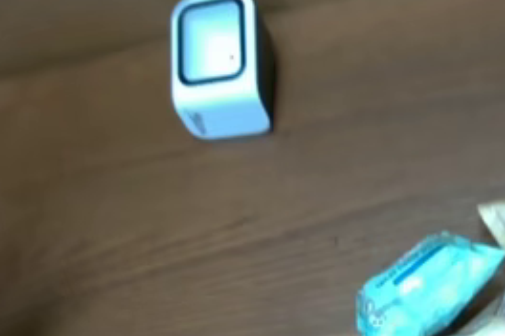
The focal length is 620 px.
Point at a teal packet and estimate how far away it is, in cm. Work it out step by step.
Pixel: (412, 298)
Opposite edges: (397, 261), (445, 325)
Span in pixels = √((445 − 397)² + (325 − 261)²) = 80 px
True span ≈ 5.9 cm
Depth = focal length × true span ÷ span in pixels = 620 × 5.9 ÷ 80 = 45.7 cm
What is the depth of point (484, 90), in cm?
56.7
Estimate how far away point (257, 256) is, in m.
0.568
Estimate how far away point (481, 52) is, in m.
0.585
